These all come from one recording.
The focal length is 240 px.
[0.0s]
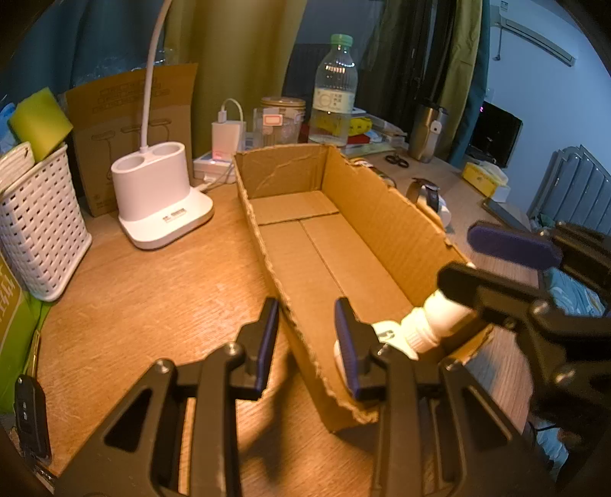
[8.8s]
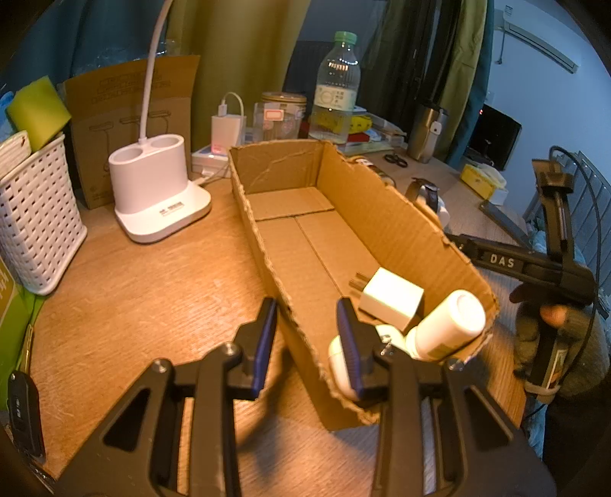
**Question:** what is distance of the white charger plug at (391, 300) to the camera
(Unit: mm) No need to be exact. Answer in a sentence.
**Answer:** The white charger plug at (391, 300) appears at a camera distance of 154 millimeters.

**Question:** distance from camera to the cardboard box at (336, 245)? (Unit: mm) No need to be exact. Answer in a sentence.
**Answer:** The camera is separated from the cardboard box at (336, 245) by 230 millimeters.

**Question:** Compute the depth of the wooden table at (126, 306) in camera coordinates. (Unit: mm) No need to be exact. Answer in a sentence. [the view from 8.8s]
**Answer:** From where the picture was taken, the wooden table at (126, 306) is about 139 millimeters away.

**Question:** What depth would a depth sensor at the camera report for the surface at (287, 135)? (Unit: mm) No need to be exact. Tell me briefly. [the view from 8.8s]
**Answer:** The surface at (287, 135) is at a depth of 279 millimeters.

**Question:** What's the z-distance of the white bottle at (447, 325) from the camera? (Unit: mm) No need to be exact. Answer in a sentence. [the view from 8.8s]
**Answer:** The white bottle at (447, 325) is at a depth of 106 millimeters.

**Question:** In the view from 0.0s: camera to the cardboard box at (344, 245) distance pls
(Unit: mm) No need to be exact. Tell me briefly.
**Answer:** The depth of the cardboard box at (344, 245) is 234 millimeters.

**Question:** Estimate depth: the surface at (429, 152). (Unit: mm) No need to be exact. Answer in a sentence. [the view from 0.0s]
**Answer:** Judging by eye, the surface at (429, 152) is 502 millimeters from the camera.

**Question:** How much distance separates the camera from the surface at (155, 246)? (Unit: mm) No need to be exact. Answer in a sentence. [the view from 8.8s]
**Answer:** Looking through the camera, the surface at (155, 246) is about 190 millimeters away.

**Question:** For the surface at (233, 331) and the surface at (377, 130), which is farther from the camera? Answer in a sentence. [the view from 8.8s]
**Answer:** From the camera's viewpoint, the farther of the surface at (233, 331) and the surface at (377, 130) is the surface at (377, 130).

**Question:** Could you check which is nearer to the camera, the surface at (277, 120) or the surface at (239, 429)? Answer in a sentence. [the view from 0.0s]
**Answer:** From the camera's viewpoint, the closer of the surface at (277, 120) and the surface at (239, 429) is the surface at (239, 429).

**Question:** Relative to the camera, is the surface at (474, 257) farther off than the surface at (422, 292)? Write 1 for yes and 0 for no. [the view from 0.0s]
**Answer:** 1

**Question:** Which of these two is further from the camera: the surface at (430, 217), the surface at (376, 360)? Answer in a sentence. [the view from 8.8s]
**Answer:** Given the surface at (430, 217) and the surface at (376, 360), the farther one from the lens is the surface at (430, 217).

